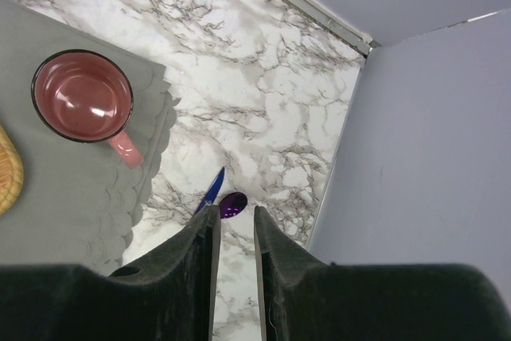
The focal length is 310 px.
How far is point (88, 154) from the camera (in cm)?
39.9
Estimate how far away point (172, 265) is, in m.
0.08
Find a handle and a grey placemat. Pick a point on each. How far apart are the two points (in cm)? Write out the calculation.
Handle: at (121, 142), depth: about 31.8 cm
Grey placemat: at (64, 225), depth: about 39.6 cm
Difference in the image plane: about 14.5 cm
Depth difference = 39.6 - 31.8 = 7.8 cm
Total distance = sqrt(difference in the image plane^2 + depth difference^2) = sqrt(14.5^2 + 7.8^2) = 16.5 cm
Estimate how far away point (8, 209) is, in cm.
36.5
